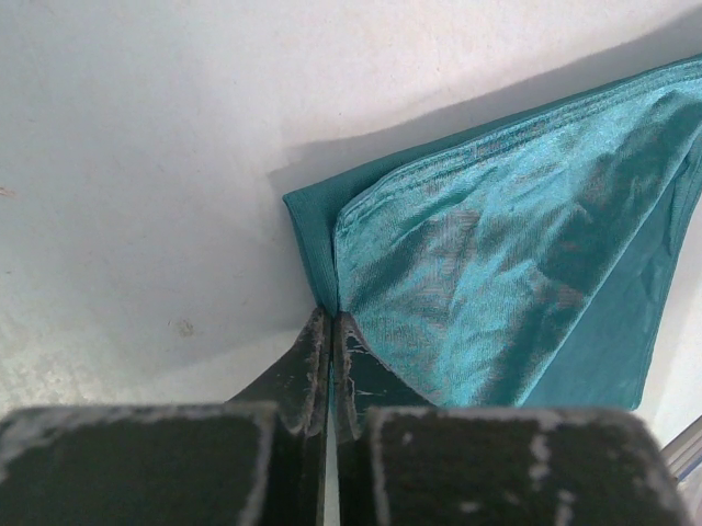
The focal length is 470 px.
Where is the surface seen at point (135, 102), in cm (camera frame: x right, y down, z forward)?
(-4.7, -3.5, 10.1)

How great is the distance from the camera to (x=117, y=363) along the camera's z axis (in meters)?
0.12

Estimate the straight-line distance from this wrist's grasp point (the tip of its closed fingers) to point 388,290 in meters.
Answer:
0.03

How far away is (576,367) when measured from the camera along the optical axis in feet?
0.91

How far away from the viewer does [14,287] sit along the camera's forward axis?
0.10 metres

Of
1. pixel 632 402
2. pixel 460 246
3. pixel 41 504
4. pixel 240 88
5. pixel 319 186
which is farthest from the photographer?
pixel 632 402

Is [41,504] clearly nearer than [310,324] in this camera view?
Yes

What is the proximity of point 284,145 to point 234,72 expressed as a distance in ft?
0.07

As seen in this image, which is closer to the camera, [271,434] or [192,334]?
[271,434]

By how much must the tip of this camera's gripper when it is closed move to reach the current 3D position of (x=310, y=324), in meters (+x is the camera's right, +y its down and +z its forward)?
(-0.005, -0.002, -0.024)

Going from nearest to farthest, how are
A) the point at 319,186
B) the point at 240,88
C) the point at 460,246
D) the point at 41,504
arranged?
the point at 41,504 → the point at 240,88 → the point at 319,186 → the point at 460,246

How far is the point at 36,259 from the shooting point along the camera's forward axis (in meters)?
0.10

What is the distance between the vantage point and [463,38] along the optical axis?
144mm

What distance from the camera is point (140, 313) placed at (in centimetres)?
11.9

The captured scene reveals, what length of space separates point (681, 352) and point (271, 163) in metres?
0.39

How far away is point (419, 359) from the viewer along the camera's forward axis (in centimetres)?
18.7

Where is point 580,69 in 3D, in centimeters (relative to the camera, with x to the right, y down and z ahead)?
(8.7, -7.4, 18.0)

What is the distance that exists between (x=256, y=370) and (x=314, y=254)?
0.137ft

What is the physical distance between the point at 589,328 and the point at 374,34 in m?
0.21

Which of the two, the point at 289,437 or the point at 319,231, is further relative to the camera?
the point at 319,231

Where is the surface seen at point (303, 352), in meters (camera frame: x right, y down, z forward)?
(-0.011, 0.020, 0.104)

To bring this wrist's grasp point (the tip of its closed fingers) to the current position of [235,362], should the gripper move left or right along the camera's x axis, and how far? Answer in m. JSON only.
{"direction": "left", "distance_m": 0.030}

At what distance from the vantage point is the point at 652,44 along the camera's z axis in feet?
0.65

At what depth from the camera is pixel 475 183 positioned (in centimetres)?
16.7

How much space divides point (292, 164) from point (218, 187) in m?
0.02

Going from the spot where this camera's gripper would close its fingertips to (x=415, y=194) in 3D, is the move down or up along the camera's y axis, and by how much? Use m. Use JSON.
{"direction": "up", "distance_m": 0.040}

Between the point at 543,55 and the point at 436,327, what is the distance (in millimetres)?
106
